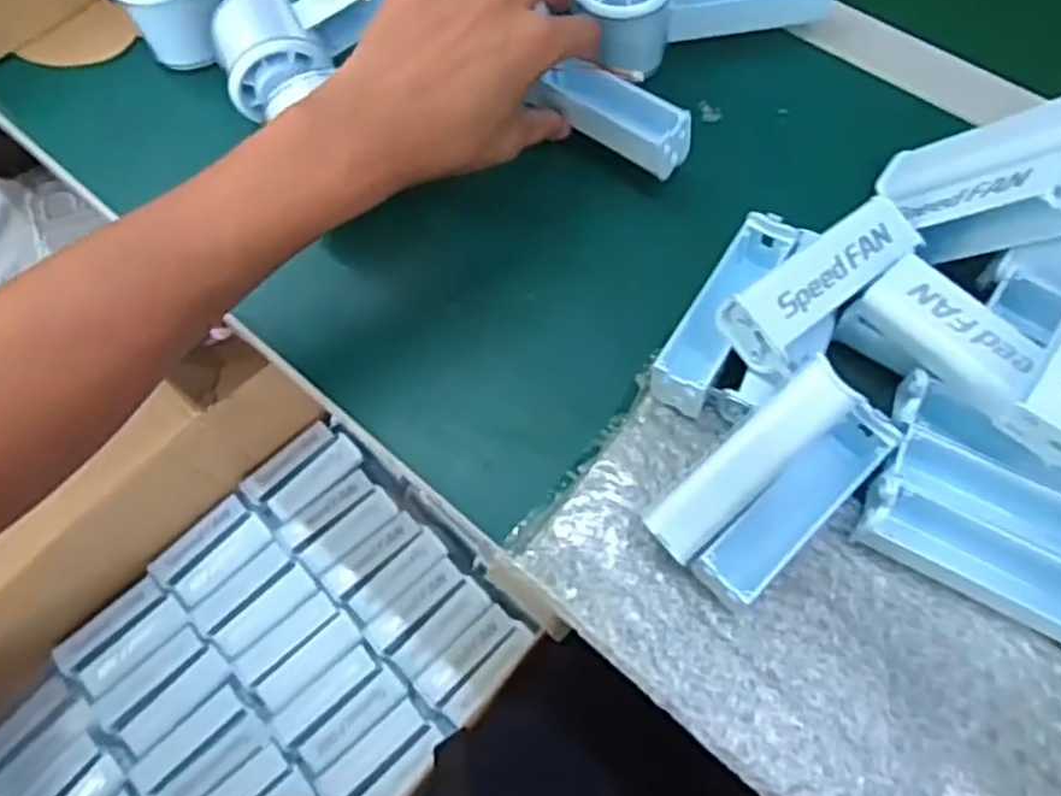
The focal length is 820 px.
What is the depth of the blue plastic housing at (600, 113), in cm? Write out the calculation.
Opposite edges: (542, 74), (686, 159)
True size ≈ 8.9 cm
Apparent size = √((686 − 542)² + (159 − 74)²) = 167 px
Distance = focal length × true size / apparent size = 820 × 8.9 / 167 = 43.7 cm
